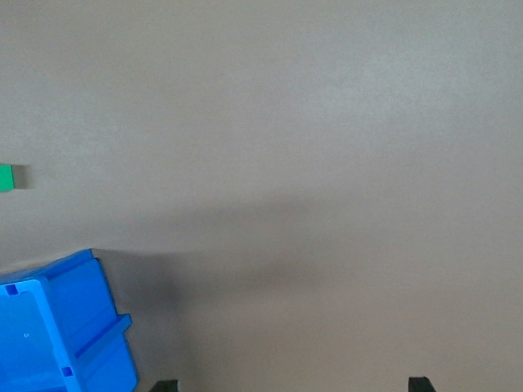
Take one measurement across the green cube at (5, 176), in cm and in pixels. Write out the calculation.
True size ~ 3.6 cm
Edge pixels: (5, 165), (5, 190)
Size in pixels = 190 - 165 = 25 px
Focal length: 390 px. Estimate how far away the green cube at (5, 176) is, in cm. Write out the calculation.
Depth = focal length * true size / size in pixels = 390 * 3.6 / 25 = 56.2 cm
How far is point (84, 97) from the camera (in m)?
0.537
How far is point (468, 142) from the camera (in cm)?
53.9
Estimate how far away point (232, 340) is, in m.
0.628
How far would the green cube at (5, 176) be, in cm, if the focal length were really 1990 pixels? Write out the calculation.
Depth = focal length * true size / size in pixels = 1990 * 3.6 / 25 = 286.6 cm
